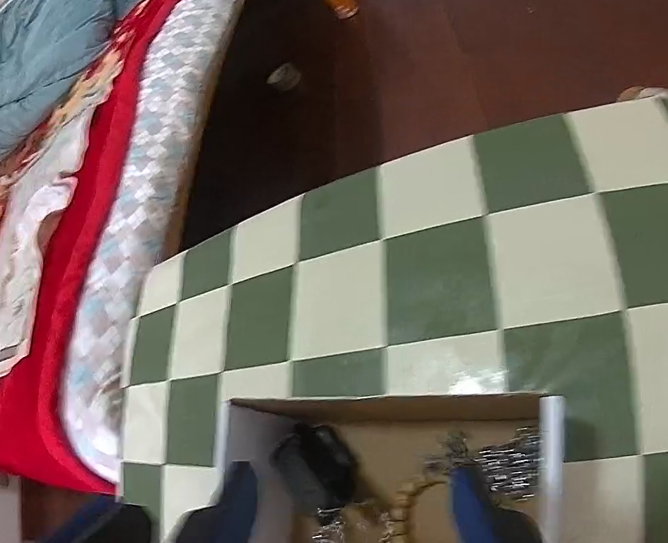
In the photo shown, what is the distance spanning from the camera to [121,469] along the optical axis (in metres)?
0.39

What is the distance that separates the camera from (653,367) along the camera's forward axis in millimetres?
186

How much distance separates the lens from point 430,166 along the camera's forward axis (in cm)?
32.0

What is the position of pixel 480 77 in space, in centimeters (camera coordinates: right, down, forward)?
(33.7, -48.3, 93.8)

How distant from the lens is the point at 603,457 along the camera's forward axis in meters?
0.18

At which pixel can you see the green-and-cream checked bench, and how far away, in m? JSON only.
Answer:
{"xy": [499, 276], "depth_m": 0.258}

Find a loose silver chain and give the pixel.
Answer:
(329, 541)

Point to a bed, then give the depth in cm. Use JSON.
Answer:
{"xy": [75, 163], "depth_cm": 71.2}

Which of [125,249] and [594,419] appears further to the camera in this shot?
[125,249]

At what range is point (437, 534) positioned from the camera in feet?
0.69

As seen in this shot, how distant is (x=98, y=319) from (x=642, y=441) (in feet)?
1.88

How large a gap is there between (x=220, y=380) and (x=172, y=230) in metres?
0.35

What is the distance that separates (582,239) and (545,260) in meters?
0.03

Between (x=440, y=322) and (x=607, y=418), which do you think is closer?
(x=607, y=418)

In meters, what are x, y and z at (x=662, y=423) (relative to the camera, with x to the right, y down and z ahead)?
(0.174, 0.070, 0.171)

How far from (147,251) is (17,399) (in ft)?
0.97

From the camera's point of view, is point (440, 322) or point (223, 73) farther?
point (223, 73)

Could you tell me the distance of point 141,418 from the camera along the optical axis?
15.64 inches

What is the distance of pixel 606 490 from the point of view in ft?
0.57

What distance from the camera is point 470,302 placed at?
10.29 inches
